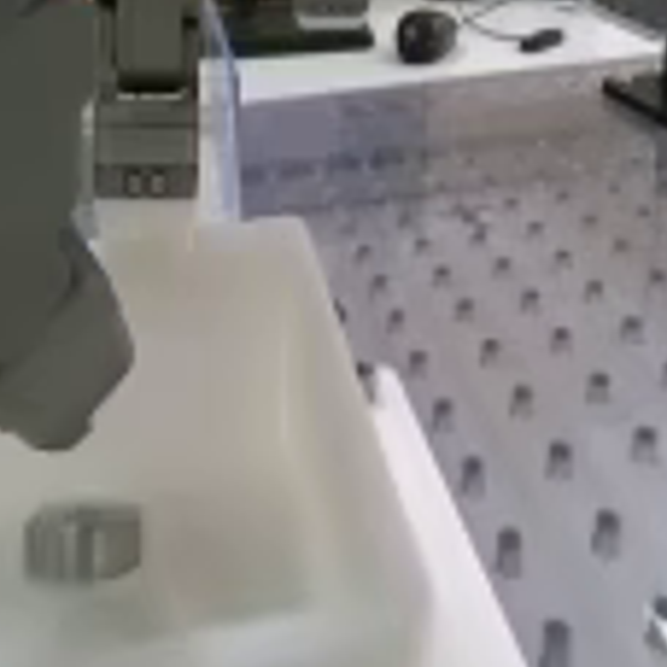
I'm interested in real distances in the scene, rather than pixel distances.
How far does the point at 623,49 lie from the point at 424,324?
70.6 centimetres

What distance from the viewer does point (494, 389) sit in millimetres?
240

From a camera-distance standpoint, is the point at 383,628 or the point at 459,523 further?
the point at 459,523

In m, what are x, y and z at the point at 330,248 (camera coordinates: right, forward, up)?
(-0.001, 0.323, 0.026)

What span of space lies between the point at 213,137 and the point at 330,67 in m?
0.584

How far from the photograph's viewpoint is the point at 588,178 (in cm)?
37.8

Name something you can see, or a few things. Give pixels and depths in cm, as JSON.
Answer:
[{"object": "bearing", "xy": [84, 541], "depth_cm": 17.3}]

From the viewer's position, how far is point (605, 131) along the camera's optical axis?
433 millimetres

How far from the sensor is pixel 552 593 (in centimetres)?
17.8

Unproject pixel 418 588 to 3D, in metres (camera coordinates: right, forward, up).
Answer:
(0.010, 0.095, -0.022)

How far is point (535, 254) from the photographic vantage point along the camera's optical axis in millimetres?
314

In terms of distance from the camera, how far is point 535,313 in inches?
10.87

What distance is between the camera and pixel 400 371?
9.85 inches

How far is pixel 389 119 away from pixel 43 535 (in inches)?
12.97

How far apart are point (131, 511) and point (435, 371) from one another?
0.343 feet

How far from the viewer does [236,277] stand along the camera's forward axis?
18.0 centimetres

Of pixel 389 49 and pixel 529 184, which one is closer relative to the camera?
pixel 529 184

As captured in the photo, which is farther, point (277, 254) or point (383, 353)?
point (383, 353)
